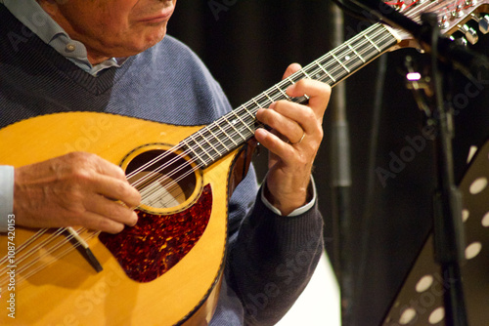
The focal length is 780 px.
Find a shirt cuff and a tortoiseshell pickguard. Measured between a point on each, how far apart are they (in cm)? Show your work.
Shirt cuff: pixel (297, 209), depth ≈ 91.8 cm
Tortoiseshell pickguard: pixel (159, 239), depth ≈ 81.9 cm
Difference across the image ≈ 15.3 cm
Depth difference = 91.8 − 81.9 = 9.9 cm
Total distance = √(difference across the image² + depth difference²) = √(15.3² + 9.9²) = 18.2 cm
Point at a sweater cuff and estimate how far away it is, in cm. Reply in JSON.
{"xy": [288, 228], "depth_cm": 91.8}
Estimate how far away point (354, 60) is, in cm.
91.7
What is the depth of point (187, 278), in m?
0.814
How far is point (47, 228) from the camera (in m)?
0.801
